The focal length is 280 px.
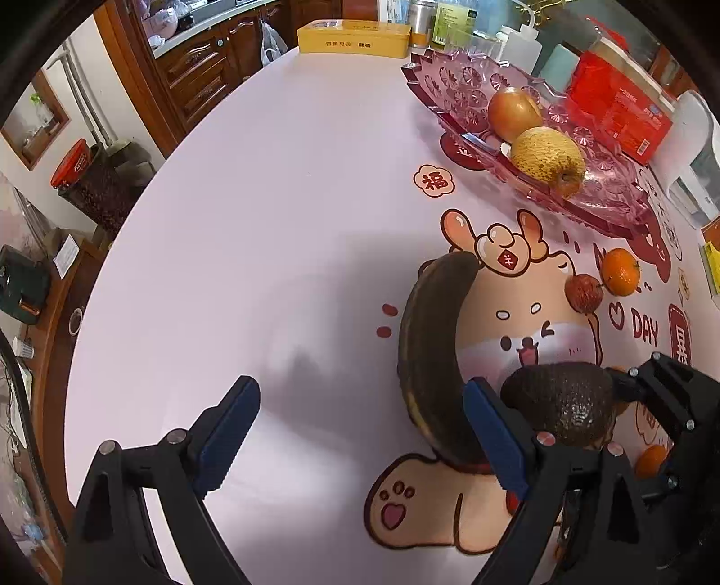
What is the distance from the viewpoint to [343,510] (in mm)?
132

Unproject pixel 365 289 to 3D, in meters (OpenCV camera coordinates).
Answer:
(0.004, -0.010, 0.177)

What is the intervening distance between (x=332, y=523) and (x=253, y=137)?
12.96 inches

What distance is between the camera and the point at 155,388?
15.0cm

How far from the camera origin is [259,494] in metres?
0.133

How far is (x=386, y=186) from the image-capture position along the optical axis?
0.206 metres

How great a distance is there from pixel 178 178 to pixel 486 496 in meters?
0.370

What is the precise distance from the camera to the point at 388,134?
230mm

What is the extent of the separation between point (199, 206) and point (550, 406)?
0.291 m

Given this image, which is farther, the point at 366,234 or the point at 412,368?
the point at 366,234

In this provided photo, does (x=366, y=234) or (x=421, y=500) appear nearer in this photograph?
(x=421, y=500)

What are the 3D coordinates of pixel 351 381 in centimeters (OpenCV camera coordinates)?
(-0.4, 4.4, 15.8)

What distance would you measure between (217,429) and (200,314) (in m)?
0.117

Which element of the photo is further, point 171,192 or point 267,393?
point 171,192

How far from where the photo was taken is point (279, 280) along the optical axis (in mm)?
178

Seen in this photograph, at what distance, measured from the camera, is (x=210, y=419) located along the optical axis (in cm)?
7.9

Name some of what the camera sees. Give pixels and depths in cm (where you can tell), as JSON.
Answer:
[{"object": "small red lychee", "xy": [582, 293], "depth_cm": 16.0}, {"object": "pink cut-glass fruit tray", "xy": [468, 85]}, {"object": "speckled yellow pear", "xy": [546, 160], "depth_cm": 15.7}, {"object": "cartoon animal", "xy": [486, 300], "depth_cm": 17.6}, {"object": "small orange mandarin", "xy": [620, 271]}, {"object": "brownish-yellow onion", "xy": [513, 112], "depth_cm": 18.7}]

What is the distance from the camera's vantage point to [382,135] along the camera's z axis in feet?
0.751
